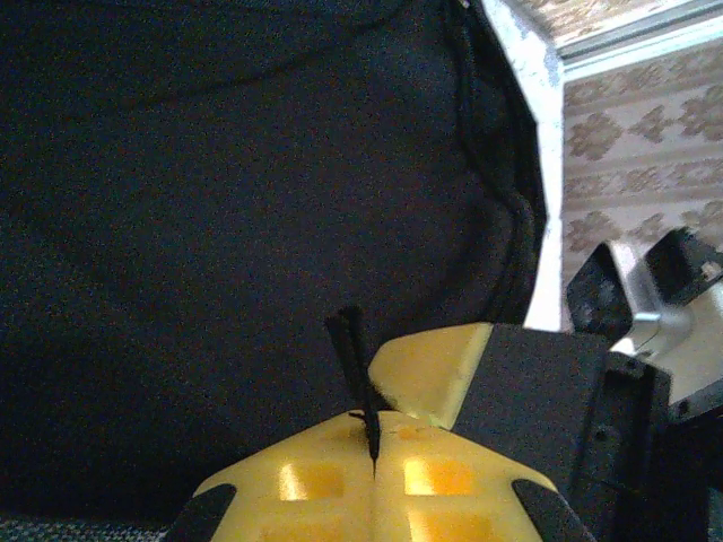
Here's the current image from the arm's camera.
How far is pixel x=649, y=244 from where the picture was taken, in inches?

22.5 inches

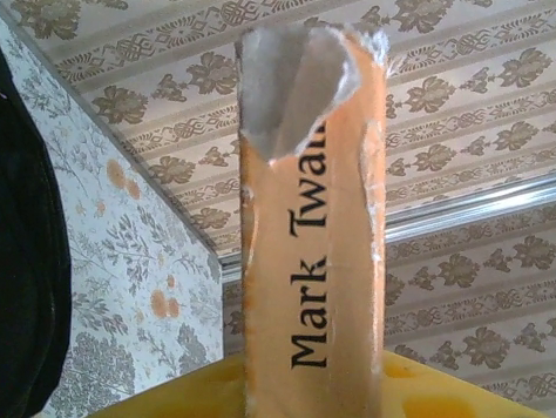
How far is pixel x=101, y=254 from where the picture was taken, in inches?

20.9 inches

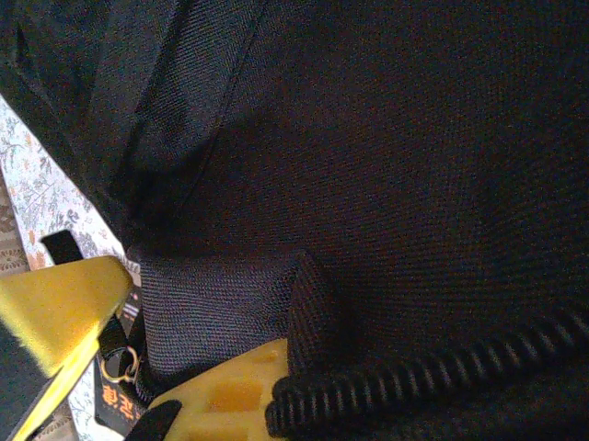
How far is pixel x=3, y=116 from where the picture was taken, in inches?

20.4 inches

